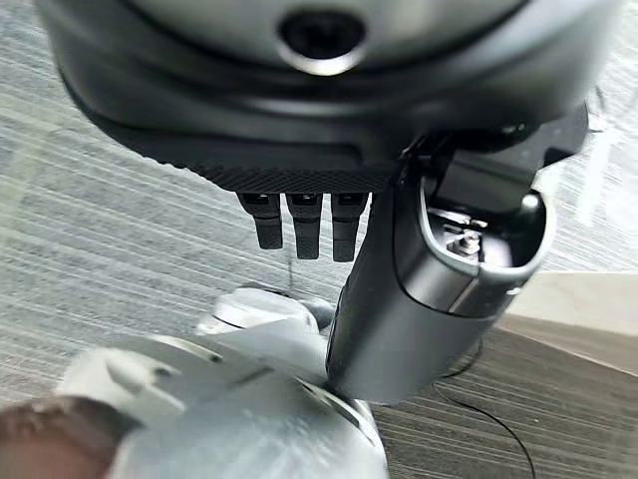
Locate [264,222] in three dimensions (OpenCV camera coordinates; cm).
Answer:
(-3.5, -1.5, 15.5)

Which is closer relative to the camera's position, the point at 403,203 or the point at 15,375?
the point at 403,203

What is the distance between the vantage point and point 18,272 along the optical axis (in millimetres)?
519

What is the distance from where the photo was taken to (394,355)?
0.277ft

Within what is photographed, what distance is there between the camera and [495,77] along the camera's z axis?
0.044 m

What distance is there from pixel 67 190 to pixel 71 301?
198mm

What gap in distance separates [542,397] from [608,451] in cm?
24.4

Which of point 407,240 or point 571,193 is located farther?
point 571,193

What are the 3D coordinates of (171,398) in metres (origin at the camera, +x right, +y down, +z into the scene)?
(-0.053, 0.048, 0.098)

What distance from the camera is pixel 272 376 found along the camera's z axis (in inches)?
4.94

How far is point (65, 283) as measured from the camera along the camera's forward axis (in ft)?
1.749

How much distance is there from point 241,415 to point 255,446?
0.012 metres

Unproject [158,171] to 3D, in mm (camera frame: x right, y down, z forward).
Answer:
(-322, -147, 555)

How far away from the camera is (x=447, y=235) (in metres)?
0.061

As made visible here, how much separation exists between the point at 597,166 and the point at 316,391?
0.910 metres

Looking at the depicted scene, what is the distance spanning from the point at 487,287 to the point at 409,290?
0.015 meters

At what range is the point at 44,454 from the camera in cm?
7.5

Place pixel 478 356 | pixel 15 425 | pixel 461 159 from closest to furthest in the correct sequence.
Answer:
pixel 461 159 → pixel 15 425 → pixel 478 356

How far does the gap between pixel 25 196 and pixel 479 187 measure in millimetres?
732

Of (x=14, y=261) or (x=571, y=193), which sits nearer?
(x=14, y=261)

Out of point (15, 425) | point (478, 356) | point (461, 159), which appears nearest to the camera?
point (461, 159)

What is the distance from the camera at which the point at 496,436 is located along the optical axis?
664 millimetres

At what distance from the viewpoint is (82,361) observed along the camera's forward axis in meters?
0.111
